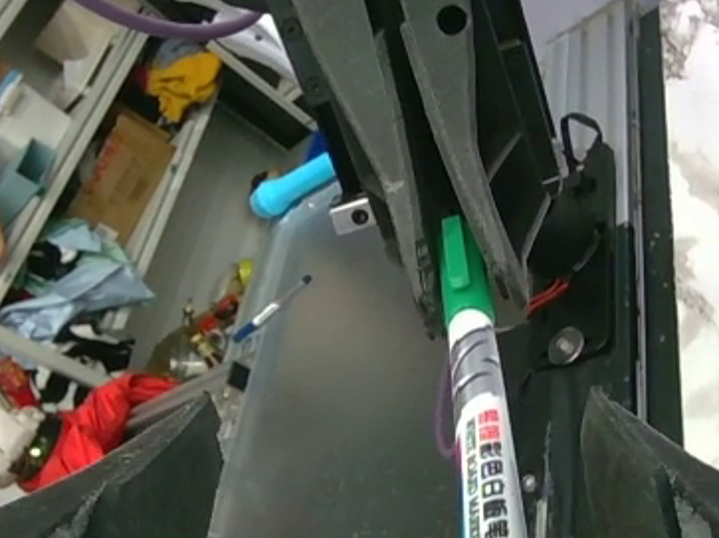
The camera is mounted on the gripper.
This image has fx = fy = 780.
Point (x=432, y=448) and point (x=329, y=420): how much farther off is the second one, in inches? Format: JSON

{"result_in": 5.3}

From the camera, how far is point (x=385, y=260), in inches? Format: JSON

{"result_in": 32.1}

Next: point (x=6, y=317) or point (x=127, y=80), which is closer to the camera? Format: JSON

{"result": "point (x=6, y=317)"}

Estimate the camera's range to point (x=292, y=173). Answer in inches. Format: JSON

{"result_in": 42.1}

